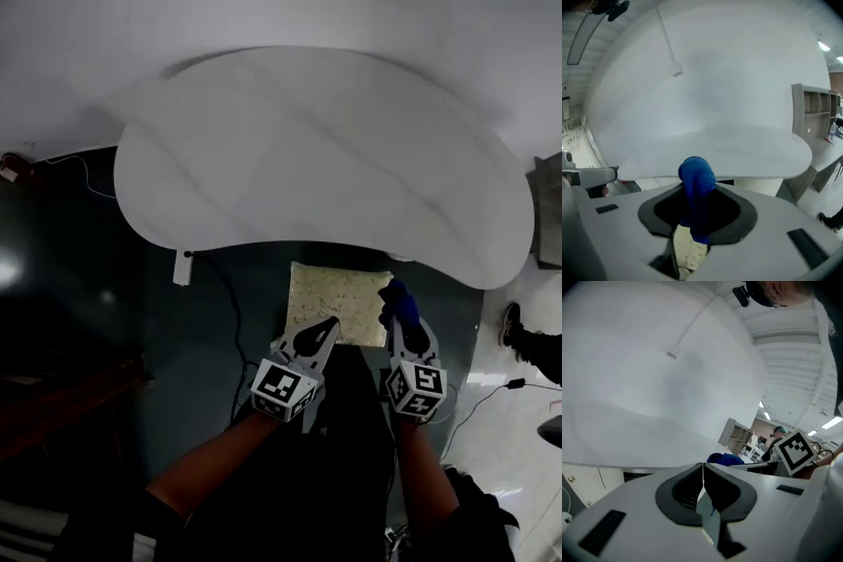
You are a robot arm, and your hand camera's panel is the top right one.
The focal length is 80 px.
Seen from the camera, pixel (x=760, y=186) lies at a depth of 31.2 cm.
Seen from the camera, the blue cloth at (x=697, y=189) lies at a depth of 8.7 cm.
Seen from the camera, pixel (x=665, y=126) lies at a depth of 75.2 cm.
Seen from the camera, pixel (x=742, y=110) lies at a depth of 60.2 cm.
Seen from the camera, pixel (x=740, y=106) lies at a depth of 59.3 cm.
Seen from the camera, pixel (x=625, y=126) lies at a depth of 82.4 cm.
